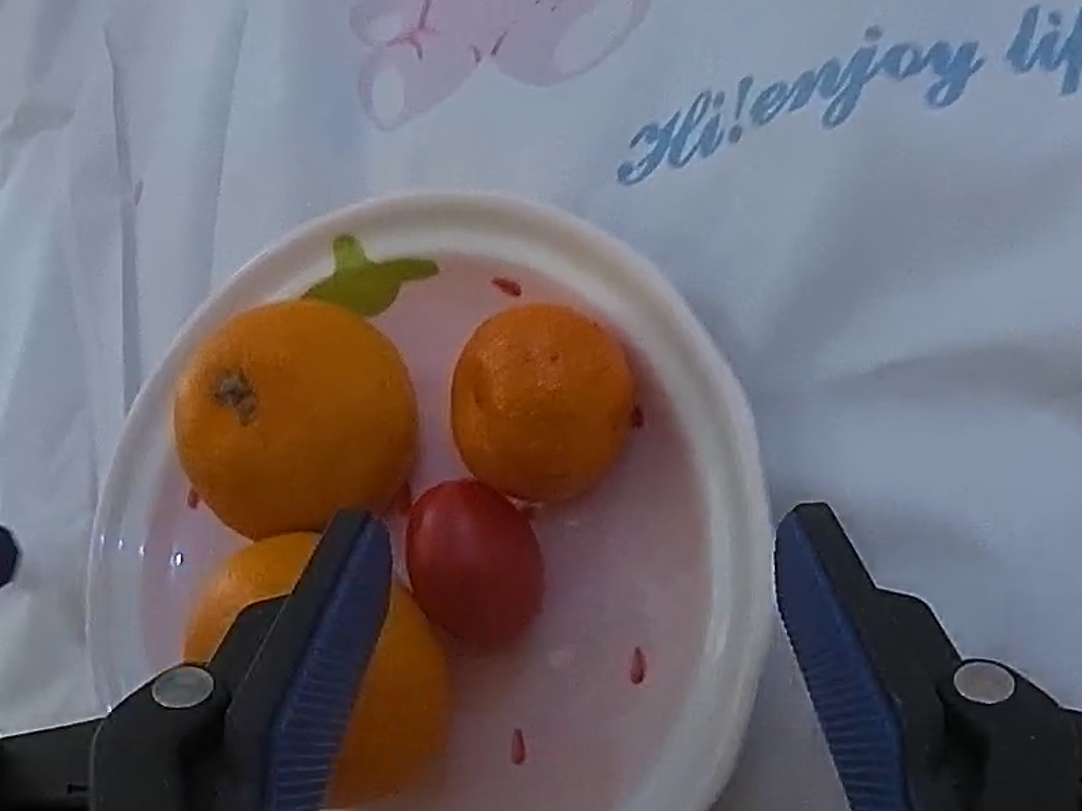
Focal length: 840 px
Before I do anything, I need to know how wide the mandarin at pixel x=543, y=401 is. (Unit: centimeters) 4.2 cm
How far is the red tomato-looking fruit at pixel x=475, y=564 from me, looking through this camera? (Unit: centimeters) 17.3 cm
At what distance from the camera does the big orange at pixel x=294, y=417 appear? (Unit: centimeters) 18.3 cm
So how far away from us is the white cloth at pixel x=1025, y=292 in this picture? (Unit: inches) 6.1 in
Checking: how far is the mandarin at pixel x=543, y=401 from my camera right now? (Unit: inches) 6.8 in
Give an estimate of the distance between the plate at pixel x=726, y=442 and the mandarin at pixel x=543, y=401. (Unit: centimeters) 3.8 cm
